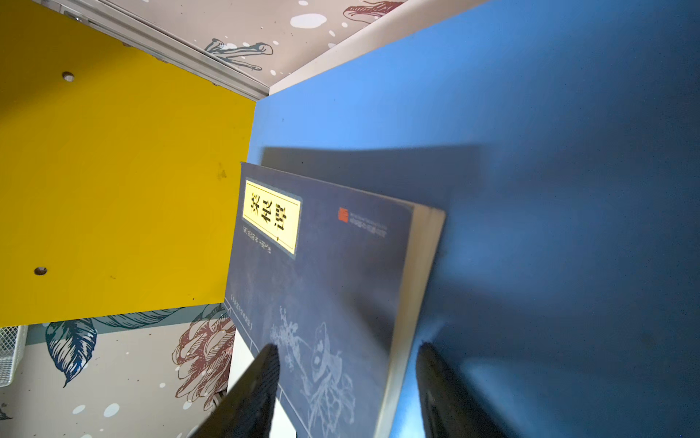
Relative to the point where the closed fingertips meet, find the position of the book along the camera axes x right, y up, z forward. Give the answer in mm.
-6, 36, 20
